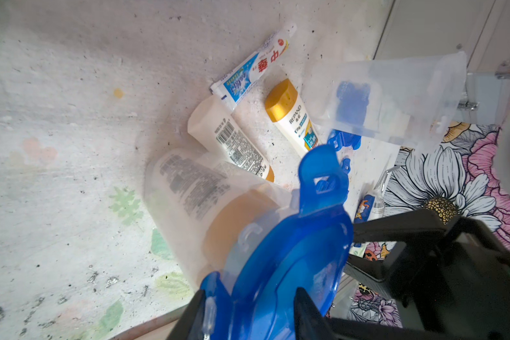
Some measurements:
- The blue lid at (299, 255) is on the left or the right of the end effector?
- Right
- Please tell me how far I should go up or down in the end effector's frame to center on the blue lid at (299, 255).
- Up 22 mm
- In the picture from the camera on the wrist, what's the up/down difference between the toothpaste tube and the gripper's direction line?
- Up 69 mm
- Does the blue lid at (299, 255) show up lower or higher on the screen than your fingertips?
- Higher
